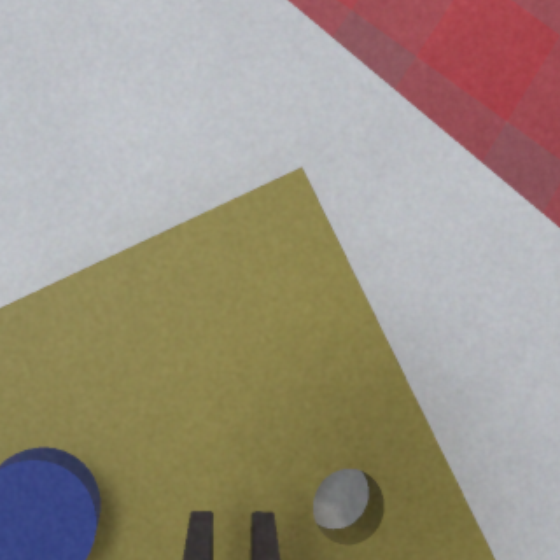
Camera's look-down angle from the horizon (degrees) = 79
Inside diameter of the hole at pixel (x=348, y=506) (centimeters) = 1.9
